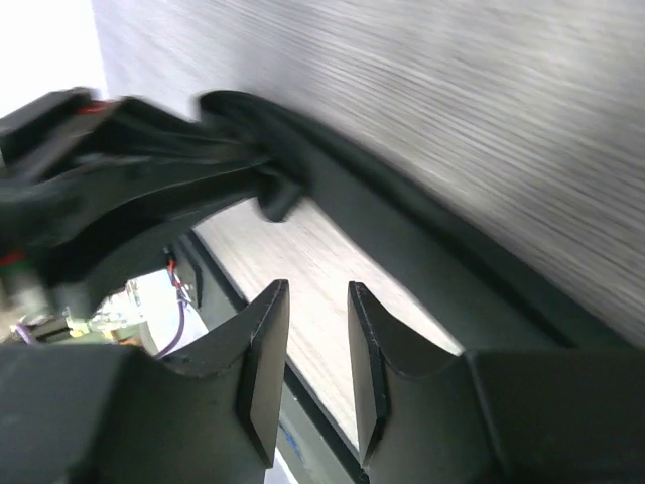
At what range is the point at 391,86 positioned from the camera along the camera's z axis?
0.153 m

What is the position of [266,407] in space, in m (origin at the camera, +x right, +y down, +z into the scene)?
(-0.013, 0.039, 0.092)

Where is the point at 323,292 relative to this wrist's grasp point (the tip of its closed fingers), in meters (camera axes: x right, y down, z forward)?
(0.002, 0.013, 0.091)

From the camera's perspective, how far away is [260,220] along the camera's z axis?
0.286 metres

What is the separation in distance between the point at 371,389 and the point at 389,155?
0.366 ft

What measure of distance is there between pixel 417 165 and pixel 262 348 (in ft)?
0.326

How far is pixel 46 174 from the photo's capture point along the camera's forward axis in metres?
0.133

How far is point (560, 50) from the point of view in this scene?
0.339ft

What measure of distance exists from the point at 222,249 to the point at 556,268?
305 mm

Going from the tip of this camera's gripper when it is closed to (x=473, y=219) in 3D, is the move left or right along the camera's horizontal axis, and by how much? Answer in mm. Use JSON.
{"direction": "right", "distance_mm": 56}

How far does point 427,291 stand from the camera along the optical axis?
16.2 centimetres

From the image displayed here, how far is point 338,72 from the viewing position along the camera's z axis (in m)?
0.176

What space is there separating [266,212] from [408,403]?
7.16 inches

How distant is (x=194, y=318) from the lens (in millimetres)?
516

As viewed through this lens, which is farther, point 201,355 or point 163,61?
point 163,61

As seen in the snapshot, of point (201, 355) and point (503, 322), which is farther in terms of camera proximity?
point (503, 322)

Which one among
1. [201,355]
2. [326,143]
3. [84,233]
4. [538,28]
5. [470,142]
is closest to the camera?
[201,355]

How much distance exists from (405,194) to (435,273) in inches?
1.33

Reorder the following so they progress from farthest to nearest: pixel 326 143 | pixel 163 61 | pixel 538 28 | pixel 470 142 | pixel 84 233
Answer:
pixel 163 61, pixel 326 143, pixel 84 233, pixel 470 142, pixel 538 28

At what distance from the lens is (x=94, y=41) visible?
58.9cm

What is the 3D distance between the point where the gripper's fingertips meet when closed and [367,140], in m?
0.070

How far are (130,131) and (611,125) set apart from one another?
7.42 inches

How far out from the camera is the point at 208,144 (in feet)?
0.671

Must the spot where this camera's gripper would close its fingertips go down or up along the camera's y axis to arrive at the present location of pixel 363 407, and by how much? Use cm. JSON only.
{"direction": "down", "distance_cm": 2.0}

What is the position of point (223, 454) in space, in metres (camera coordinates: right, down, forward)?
(-0.016, 0.035, 0.064)

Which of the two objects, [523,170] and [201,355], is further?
[523,170]

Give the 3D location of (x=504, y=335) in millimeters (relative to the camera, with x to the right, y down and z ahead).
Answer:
(62, 32, 136)
